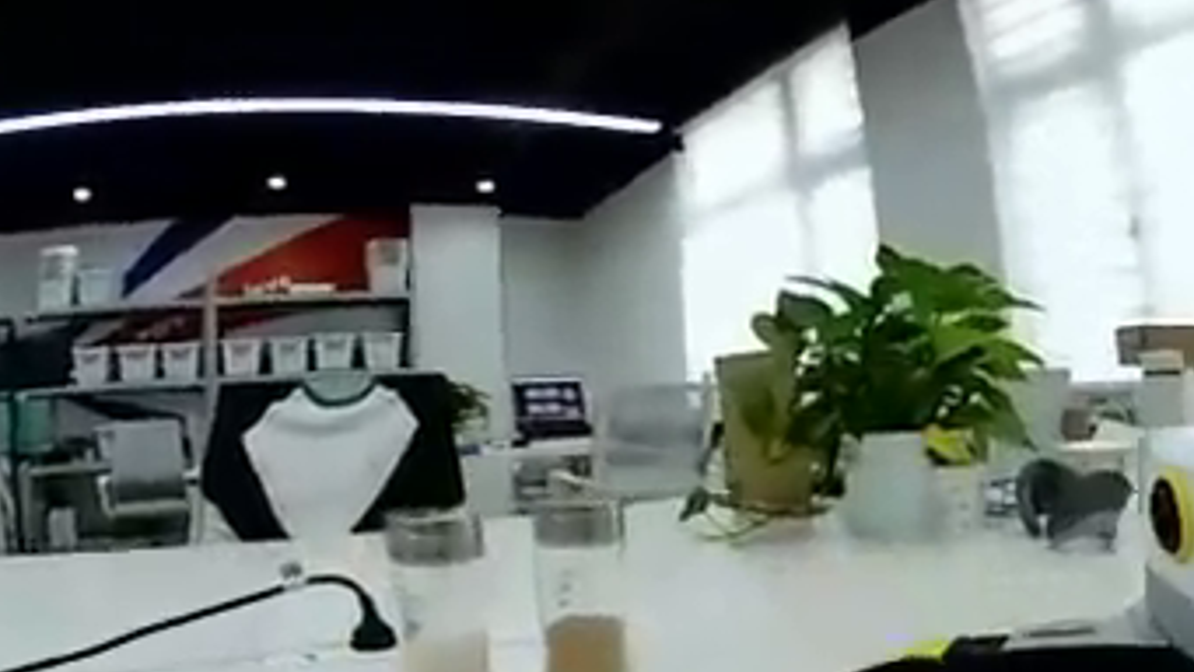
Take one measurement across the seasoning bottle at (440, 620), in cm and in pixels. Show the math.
Physical size ≈ 4.9 cm
Endpoints: (402, 624), (489, 615)
Size in pixels = √((489 - 402)² + (624 - 615)²) = 87 px
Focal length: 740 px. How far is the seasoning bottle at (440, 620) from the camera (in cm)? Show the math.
Depth = focal length × physical size / size in pixels = 740 × 4.9 / 87 = 41.7 cm
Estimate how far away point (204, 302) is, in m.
4.584
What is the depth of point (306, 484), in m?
1.188
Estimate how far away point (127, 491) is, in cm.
381.8
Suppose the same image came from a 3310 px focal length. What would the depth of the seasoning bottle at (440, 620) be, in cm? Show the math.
Depth = focal length × physical size / size in pixels = 3310 × 4.9 / 87 = 186.4 cm
